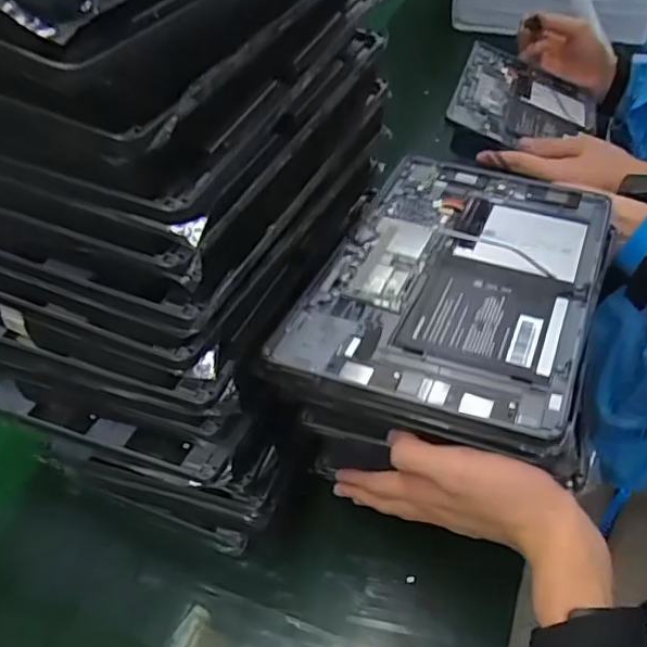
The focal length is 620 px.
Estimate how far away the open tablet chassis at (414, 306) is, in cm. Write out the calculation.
Endpoints: (261, 356), (576, 416)
Real span ~ 20.9 cm
Apparent span = sqrt((576 - 261)**2 + (416 - 356)**2) = 321 px
Depth = focal length * real span / apparent span = 620 * 20.9 / 321 = 40.4 cm
